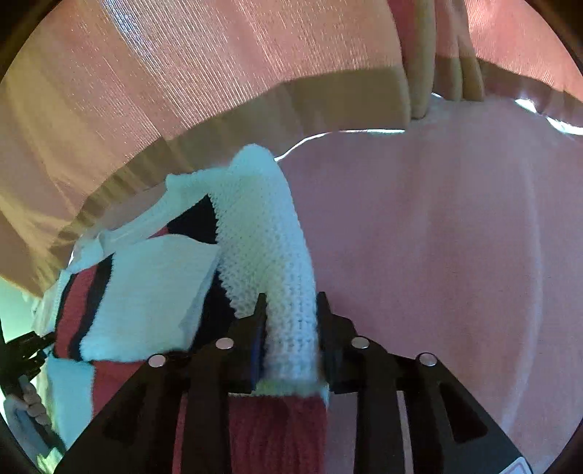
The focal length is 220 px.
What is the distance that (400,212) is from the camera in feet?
0.533

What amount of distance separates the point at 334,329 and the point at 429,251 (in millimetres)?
100

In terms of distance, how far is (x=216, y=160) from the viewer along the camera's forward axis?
214 mm

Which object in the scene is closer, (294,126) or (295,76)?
(295,76)

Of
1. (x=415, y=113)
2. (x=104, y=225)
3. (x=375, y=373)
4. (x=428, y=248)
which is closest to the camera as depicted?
(x=375, y=373)

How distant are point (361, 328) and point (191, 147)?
0.712ft

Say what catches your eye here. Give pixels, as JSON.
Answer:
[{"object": "sweater", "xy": [153, 292]}]

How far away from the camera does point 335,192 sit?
193 mm

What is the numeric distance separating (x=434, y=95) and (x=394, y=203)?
0.652 feet

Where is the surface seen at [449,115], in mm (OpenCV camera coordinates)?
(188, -152, 185)

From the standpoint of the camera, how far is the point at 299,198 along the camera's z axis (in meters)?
0.204

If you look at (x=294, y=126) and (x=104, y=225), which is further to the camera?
(x=104, y=225)

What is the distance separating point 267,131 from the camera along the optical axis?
0.674ft

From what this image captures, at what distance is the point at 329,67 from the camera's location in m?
0.153

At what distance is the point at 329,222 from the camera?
18.1 centimetres

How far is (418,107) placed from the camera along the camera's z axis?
0.184 metres

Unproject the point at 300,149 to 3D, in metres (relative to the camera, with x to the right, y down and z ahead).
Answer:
(0.011, -0.104, 0.234)

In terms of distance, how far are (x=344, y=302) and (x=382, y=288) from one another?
0.092 ft
